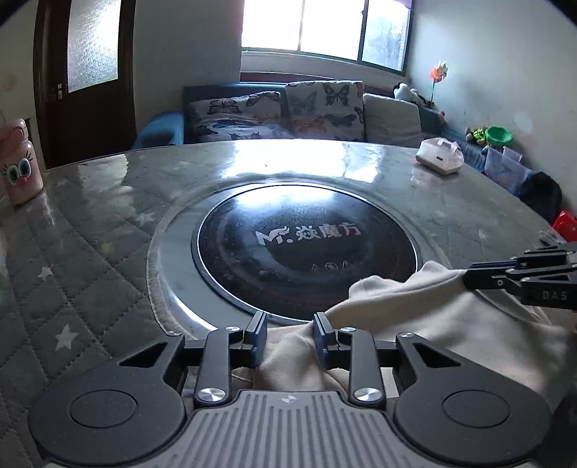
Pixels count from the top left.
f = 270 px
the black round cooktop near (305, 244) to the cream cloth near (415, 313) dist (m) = 0.123
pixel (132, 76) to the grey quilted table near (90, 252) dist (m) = 1.838
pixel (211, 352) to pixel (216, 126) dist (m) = 1.611
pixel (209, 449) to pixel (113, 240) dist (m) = 0.260
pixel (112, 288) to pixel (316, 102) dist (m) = 1.825
